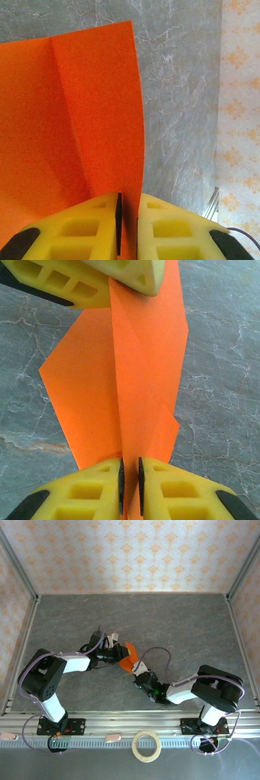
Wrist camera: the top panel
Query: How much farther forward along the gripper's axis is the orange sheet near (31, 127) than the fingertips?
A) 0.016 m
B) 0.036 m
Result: B
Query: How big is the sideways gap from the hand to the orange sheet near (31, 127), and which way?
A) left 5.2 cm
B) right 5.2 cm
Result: A
